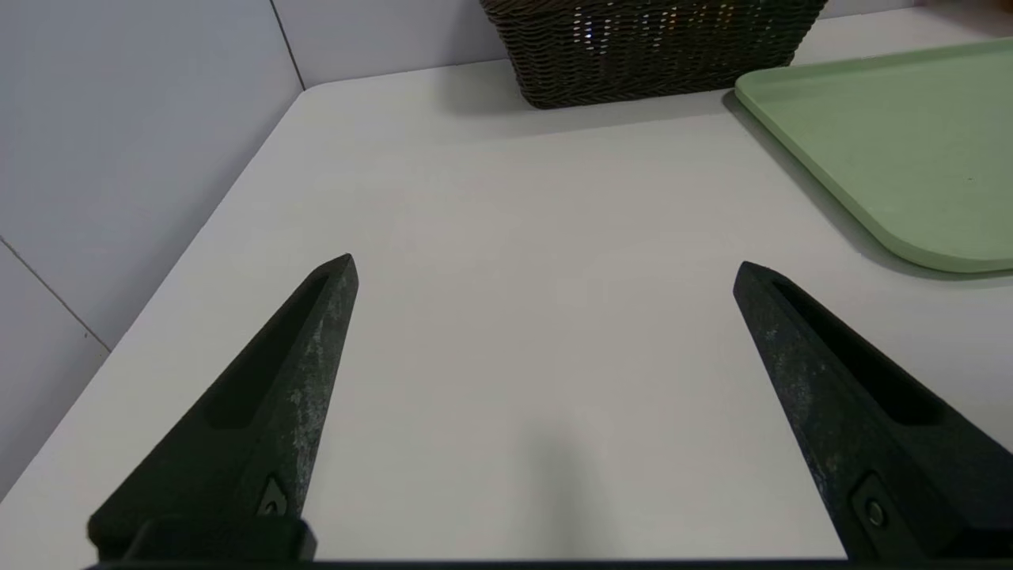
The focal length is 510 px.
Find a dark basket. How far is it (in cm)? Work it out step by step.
Location: (599, 50)
Endpoints: (509, 54), (793, 54)
Apparent size = 793 − 509 = 284 px
Actual size ≈ 24.2 cm
Depth = focal length × actual size ÷ apparent size = 510 × 24.2 ÷ 284 = 43.5 cm
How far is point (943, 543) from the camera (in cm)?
6.4
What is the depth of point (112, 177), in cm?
31.8
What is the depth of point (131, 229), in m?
0.33
